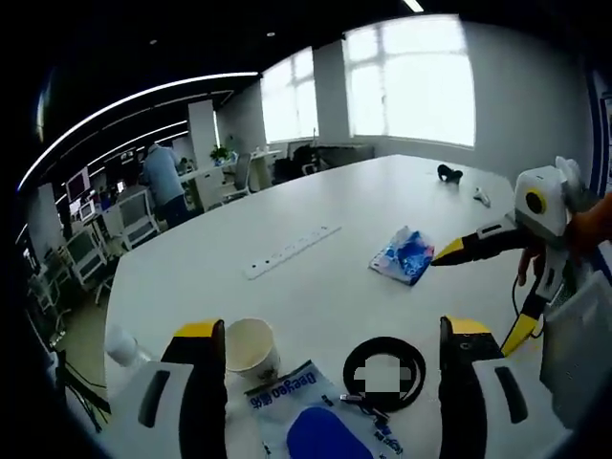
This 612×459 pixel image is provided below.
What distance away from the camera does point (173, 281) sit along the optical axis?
1.328 feet

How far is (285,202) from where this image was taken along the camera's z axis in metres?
0.810

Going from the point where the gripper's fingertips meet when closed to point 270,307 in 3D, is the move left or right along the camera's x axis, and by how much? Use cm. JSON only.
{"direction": "left", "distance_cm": 9.6}

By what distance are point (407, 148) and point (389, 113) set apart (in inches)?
21.19

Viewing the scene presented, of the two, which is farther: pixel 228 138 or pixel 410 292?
pixel 228 138

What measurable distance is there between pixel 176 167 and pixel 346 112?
2.424m

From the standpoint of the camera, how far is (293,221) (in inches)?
25.16

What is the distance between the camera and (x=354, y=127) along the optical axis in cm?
263.6

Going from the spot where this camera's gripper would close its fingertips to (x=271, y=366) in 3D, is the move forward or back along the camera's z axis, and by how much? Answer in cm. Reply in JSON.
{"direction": "forward", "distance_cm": 6.3}

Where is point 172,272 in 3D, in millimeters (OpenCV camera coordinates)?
(-424, 101, 439)

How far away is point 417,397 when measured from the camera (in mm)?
171

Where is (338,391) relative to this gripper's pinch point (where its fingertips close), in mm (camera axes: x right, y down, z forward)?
(20, 143, 72)

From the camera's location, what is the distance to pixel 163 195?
1760mm

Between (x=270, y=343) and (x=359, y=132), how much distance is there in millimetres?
2973

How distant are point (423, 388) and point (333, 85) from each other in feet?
10.918

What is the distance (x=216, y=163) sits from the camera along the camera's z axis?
9.515ft

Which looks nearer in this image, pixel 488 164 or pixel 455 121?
pixel 488 164

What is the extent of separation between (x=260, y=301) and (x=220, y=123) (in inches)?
280.16

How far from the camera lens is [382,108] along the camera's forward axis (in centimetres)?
220.5

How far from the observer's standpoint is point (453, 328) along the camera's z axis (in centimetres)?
8.1

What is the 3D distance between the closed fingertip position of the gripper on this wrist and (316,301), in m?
0.228

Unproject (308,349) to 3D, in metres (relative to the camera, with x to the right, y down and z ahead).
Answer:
(-0.024, 0.164, 0.259)

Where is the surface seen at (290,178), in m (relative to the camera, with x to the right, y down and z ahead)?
(-0.485, -0.792, 2.699)

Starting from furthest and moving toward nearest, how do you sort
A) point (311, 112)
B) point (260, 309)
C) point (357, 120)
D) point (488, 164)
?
point (311, 112) > point (357, 120) > point (488, 164) > point (260, 309)

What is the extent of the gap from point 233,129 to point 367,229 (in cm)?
600.4

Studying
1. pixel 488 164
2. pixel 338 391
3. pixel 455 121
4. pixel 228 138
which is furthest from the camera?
pixel 228 138
